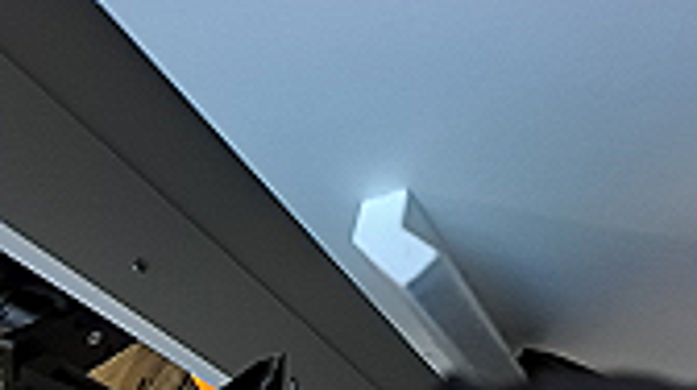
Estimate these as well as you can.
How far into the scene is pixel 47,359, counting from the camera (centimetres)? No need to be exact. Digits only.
22
